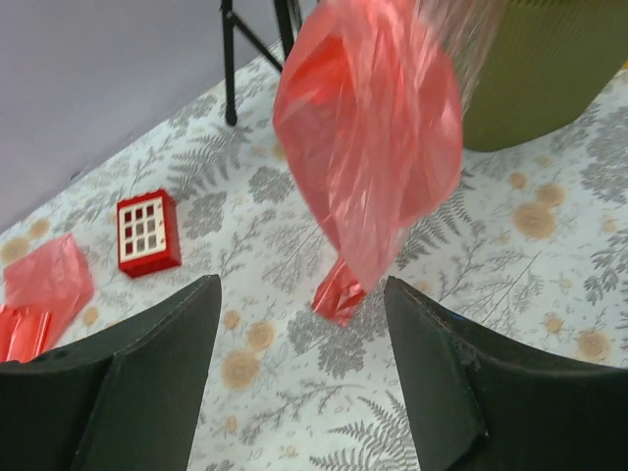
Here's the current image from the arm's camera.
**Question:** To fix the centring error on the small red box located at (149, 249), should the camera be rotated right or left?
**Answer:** left

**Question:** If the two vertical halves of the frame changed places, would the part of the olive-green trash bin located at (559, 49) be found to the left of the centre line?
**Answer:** yes

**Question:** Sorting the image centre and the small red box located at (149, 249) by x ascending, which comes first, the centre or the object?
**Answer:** the object

